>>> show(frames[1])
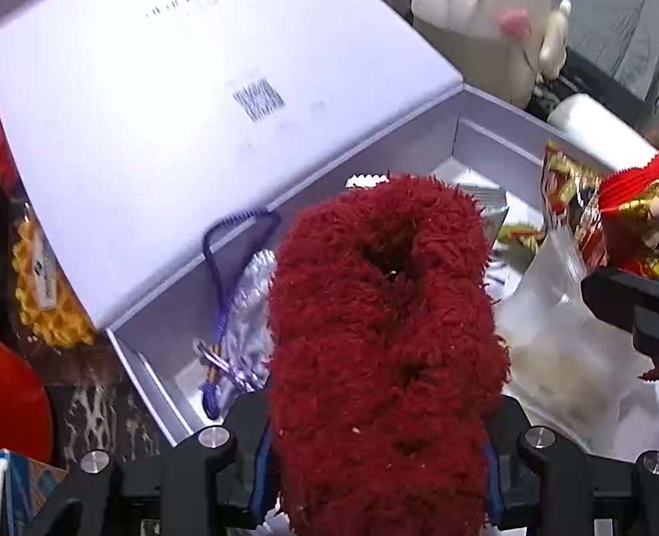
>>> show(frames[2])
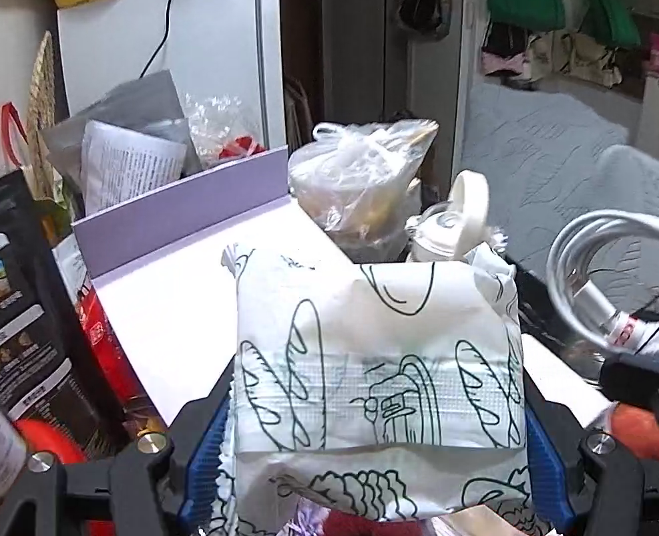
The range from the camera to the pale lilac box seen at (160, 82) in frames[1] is 0.151 m.
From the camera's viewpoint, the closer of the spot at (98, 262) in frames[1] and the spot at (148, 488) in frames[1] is the spot at (148, 488) in frames[1].
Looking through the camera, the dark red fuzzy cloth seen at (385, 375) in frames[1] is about 0.078 m away.
